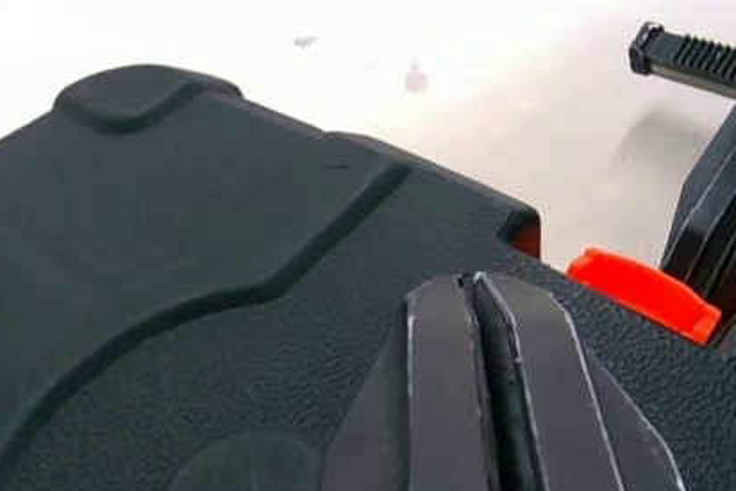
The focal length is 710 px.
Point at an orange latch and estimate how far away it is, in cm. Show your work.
Position in the image: (645, 293)
Edges: (578, 256), (717, 326)
Apparent span = sqrt((717 - 578)**2 + (326 - 256)**2) = 156 px
Physical span ~ 3.0 cm
Distance from the camera = focal length * physical span / apparent span = 710 * 3.0 / 156 = 13.7 cm
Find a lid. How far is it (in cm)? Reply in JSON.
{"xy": [134, 363], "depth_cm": 11.6}
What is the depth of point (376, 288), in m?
0.124
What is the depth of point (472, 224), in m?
0.132
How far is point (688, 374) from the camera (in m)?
0.110
